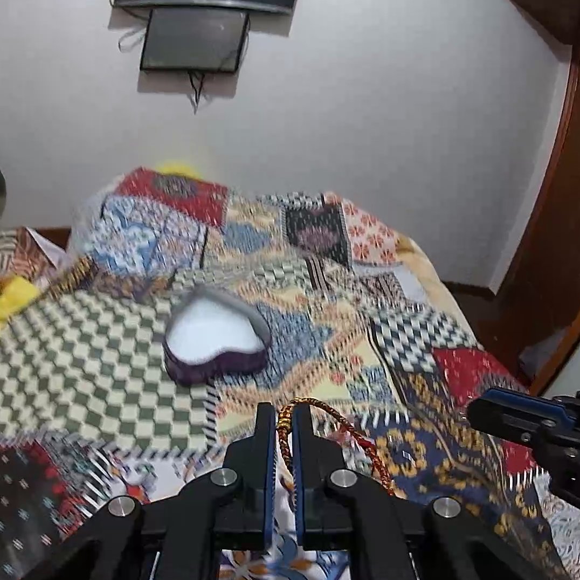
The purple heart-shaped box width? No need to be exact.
10 cm
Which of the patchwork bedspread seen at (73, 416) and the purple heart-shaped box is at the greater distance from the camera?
The purple heart-shaped box
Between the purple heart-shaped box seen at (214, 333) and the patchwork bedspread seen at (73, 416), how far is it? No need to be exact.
15 cm
